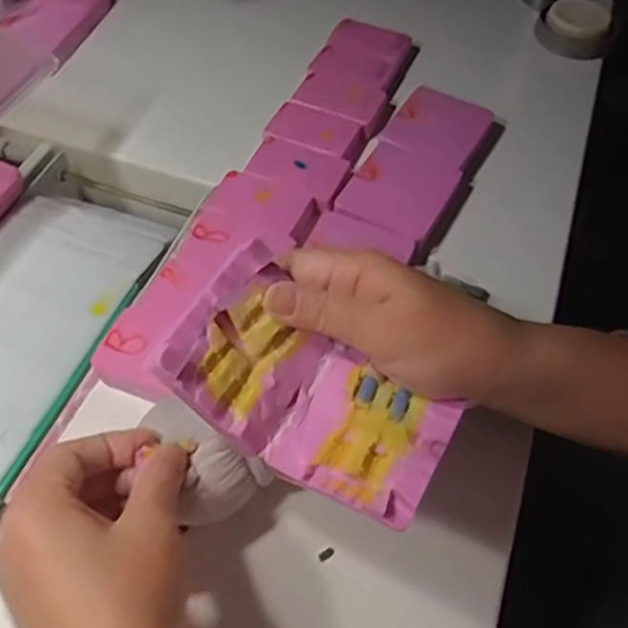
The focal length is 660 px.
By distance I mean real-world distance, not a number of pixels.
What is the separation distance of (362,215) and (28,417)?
0.820ft

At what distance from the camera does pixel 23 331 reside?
1.336 ft

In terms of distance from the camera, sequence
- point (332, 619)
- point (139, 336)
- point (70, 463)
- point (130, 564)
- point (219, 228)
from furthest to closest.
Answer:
1. point (219, 228)
2. point (139, 336)
3. point (332, 619)
4. point (70, 463)
5. point (130, 564)

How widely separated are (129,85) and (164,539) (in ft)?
1.372

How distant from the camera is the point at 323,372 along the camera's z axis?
319mm

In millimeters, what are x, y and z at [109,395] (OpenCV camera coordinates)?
(-124, 49, 399)

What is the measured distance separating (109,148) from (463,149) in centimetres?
28.1

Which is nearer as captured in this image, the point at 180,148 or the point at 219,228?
the point at 219,228

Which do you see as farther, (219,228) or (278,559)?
(219,228)

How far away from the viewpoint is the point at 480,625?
1.125 feet

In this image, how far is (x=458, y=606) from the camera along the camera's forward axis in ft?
1.132

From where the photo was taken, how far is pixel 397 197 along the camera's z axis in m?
0.472

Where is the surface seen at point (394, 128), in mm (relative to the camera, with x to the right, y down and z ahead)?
(62, -145, 512)

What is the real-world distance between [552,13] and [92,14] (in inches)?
16.80

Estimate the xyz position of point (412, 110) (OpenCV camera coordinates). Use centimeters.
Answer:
(7.9, -16.4, 52.6)

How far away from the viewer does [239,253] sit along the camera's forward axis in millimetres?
301

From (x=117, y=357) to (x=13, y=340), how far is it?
7.4cm

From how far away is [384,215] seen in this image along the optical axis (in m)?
0.460

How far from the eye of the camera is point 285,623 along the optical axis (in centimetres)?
33.6

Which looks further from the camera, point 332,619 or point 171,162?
point 171,162

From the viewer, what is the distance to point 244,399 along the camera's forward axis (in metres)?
0.295

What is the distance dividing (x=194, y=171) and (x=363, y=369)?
28.1 cm

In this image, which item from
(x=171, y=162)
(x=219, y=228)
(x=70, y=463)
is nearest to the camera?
(x=70, y=463)
